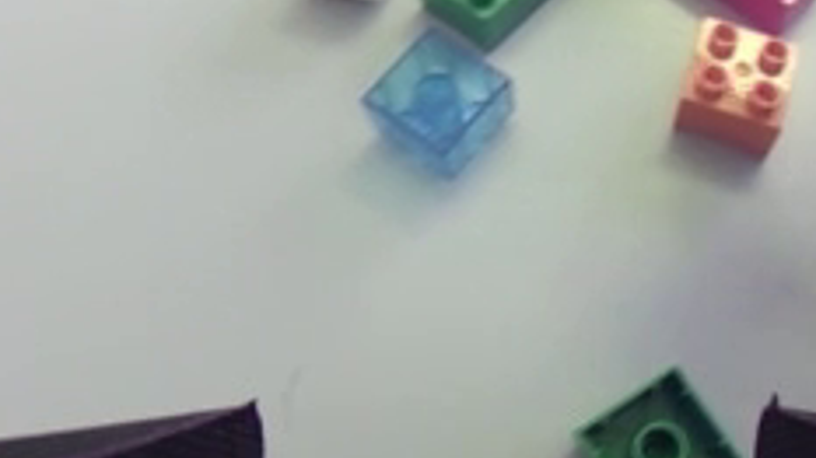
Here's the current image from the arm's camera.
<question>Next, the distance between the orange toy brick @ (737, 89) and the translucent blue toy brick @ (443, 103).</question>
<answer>The distance is about 0.085 m.</answer>
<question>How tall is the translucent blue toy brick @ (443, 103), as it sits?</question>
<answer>It stands 0.023 m high.</answer>
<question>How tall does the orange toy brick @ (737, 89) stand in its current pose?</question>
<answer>Its top is 0.023 m up.</answer>
